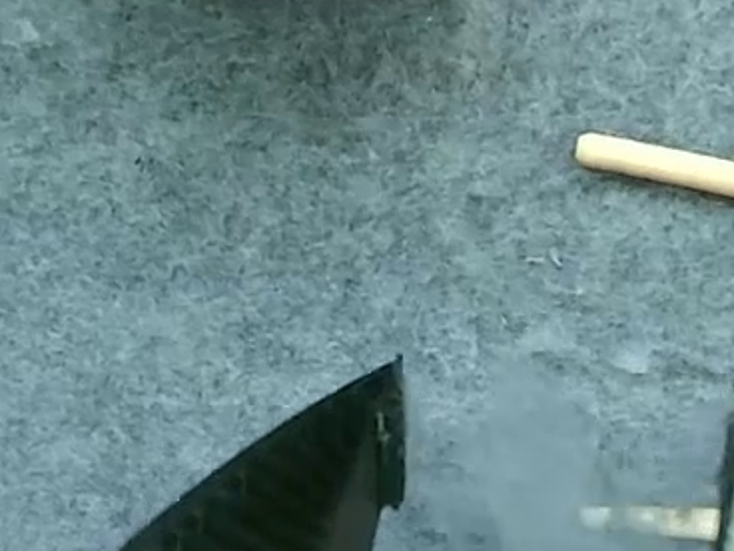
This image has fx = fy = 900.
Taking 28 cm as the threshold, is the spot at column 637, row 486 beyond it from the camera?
No.
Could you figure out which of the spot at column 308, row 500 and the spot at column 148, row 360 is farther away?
The spot at column 148, row 360 is the farther one.
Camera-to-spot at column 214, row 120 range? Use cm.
It's about 16.1 cm away.
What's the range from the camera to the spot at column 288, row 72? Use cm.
That's 15.5 cm.
